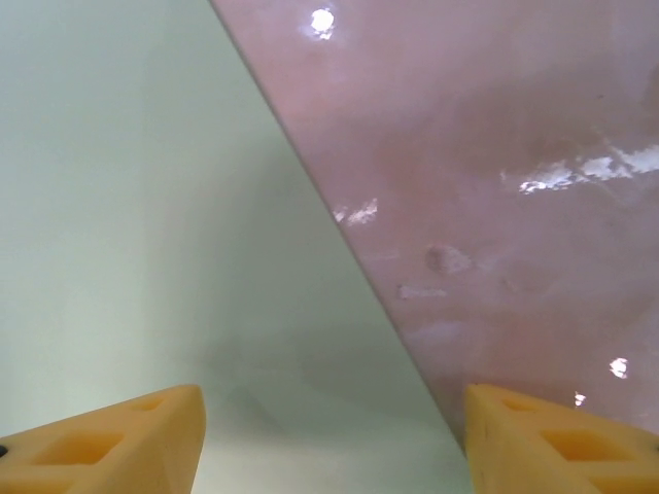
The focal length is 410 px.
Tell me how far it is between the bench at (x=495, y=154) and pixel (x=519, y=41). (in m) 0.023 metres
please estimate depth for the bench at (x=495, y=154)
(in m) 0.086 metres
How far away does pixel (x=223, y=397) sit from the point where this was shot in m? 0.108 metres
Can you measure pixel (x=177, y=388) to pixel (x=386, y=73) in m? 0.082 metres
